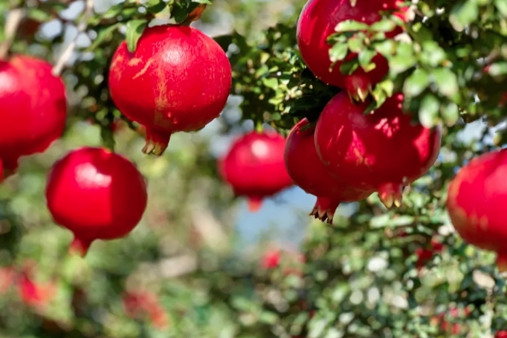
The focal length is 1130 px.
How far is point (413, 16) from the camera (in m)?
0.692
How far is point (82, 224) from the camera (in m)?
0.940
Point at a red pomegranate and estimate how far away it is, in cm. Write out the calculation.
Position in the image: (171, 81)
Endpoints: (123, 112), (220, 49)
Size in pixels = √((220 − 123)² + (112 − 49)²) = 116 px
Actual size ≈ 8.2 cm
Distance = focal length × actual size / size in pixels = 1130 × 8.2 / 116 = 79.9 cm
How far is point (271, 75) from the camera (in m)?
0.952
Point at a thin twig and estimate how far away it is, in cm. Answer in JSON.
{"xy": [74, 41], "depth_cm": 98.7}
